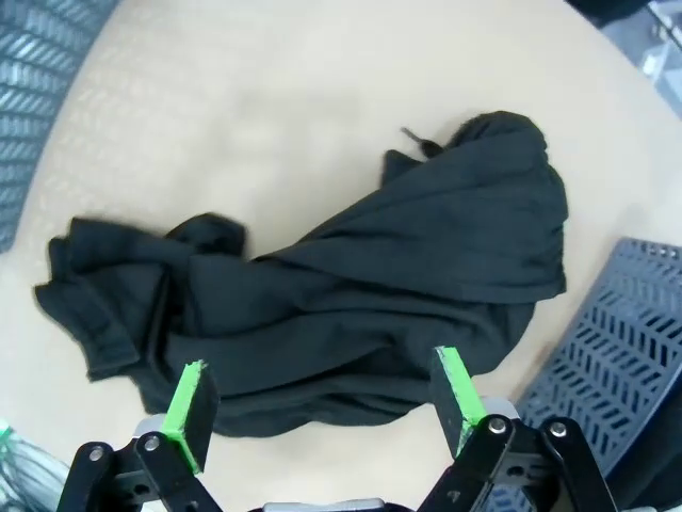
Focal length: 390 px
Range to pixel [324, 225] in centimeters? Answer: Approximately 21.6 cm
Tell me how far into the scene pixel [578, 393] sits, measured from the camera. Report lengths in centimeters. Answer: Approximately 24.0 cm
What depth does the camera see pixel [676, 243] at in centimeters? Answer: Approximately 28.0 cm
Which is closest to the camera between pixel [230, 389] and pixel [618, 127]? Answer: Pixel [230, 389]
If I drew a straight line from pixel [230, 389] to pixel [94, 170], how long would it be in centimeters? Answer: Approximately 18.4 cm
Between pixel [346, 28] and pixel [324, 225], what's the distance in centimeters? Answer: Approximately 13.8 cm
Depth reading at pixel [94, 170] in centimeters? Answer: Approximately 23.6 cm
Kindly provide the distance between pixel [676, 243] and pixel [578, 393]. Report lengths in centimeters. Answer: Approximately 19.9 cm
